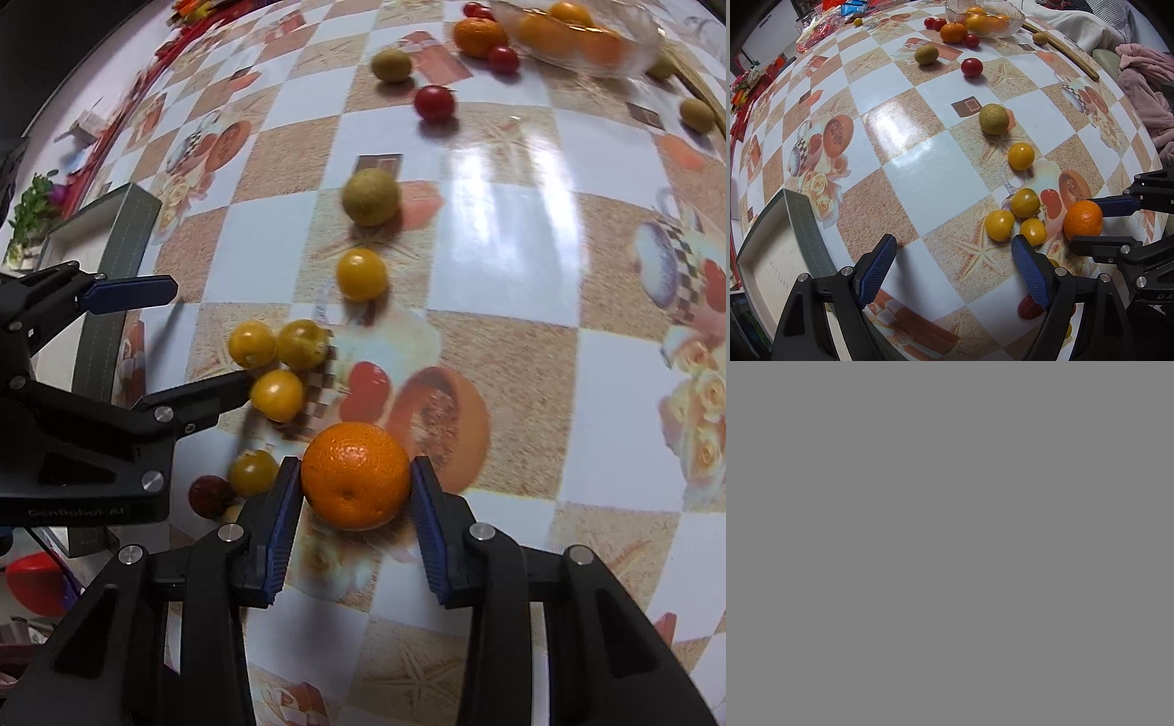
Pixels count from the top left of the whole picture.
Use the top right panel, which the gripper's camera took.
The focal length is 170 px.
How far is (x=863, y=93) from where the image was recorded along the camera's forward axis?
153mm

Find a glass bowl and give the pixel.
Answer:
(1011, 28)

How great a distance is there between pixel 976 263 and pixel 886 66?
0.237 meters

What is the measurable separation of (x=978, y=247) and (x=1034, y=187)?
0.069m

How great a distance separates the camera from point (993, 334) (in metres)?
0.108

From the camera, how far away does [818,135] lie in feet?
0.466

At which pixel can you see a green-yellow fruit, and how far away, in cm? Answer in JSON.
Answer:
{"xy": [994, 118], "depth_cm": 12.4}

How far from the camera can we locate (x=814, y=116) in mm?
148

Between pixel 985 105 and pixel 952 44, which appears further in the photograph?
pixel 952 44

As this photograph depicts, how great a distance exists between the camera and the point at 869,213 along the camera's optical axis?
5.03 inches

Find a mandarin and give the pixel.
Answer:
(953, 32)

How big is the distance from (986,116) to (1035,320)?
0.187 metres

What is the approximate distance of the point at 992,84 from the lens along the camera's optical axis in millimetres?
157

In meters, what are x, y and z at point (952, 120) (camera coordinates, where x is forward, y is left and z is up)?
(0.146, 0.001, 0.063)

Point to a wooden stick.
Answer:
(1063, 49)

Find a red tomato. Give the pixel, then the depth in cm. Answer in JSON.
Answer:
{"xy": [1028, 306], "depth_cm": 11.2}

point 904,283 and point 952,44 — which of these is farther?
point 952,44

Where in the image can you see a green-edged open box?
(800,222)

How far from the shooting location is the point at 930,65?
16.2 centimetres

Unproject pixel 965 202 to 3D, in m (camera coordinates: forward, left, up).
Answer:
(0.131, -0.009, -0.010)

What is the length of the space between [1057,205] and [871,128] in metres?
0.186

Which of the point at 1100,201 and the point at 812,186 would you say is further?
the point at 812,186

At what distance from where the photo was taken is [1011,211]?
0.429 ft
